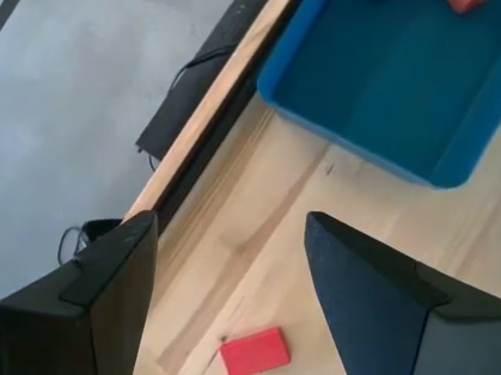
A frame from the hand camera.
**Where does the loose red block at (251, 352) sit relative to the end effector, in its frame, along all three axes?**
right by 3.5 centimetres, down by 24.1 centimetres, forward by 18.9 centimetres

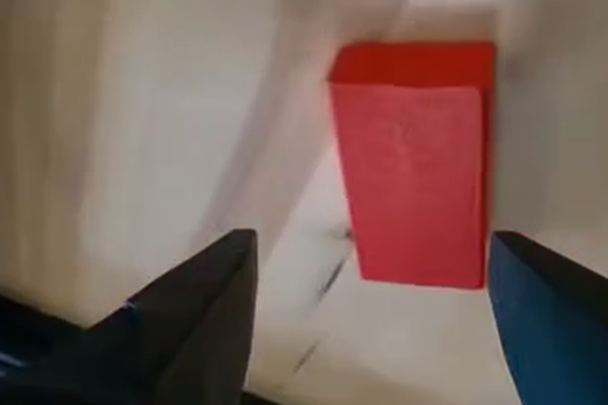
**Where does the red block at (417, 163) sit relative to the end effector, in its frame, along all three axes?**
right by 0.8 centimetres, up by 1.1 centimetres, forward by 1.9 centimetres

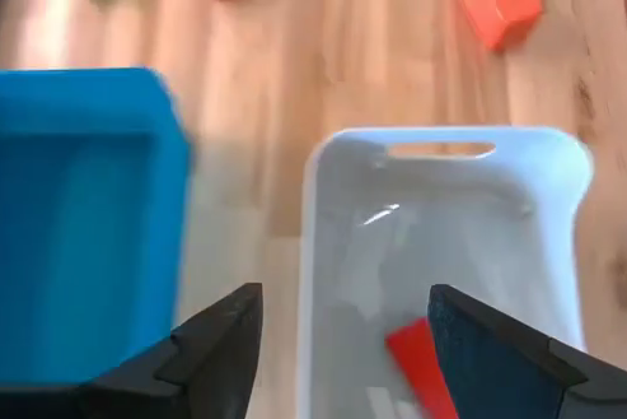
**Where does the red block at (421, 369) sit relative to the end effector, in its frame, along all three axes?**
right by 5.2 centimetres, down by 10.4 centimetres, forward by 10.6 centimetres

